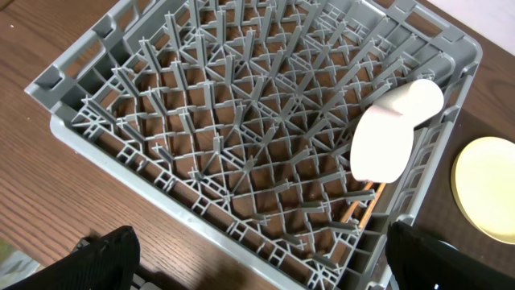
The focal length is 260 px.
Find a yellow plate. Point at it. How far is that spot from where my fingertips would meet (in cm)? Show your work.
Where the fingertips would meet: at (257, 238), depth ≈ 9.5 cm
Yellow plate: at (484, 167), depth ≈ 47.5 cm
Forward = object depth - fingertip depth = 47.5 - 9.5 = 38.0 cm
Right of the fingertips ≈ 41.3 cm
Down from the fingertips ≈ 0.7 cm
Total distance = √(forward² + right² + down²) = √(38.0² + 41.3² + 0.7²) = 56.1 cm
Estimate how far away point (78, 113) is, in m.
0.384
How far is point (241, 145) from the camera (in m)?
0.414
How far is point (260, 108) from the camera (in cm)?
43.5
